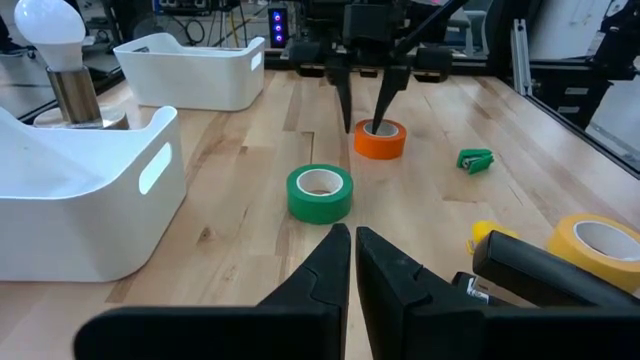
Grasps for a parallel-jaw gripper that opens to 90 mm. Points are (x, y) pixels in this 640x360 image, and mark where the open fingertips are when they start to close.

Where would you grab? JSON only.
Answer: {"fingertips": [[275, 197], [363, 199]]}

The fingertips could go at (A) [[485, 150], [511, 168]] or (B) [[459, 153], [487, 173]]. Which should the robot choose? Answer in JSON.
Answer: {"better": "B", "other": "misses"}

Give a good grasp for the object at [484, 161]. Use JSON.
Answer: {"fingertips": [[457, 151], [490, 175]]}

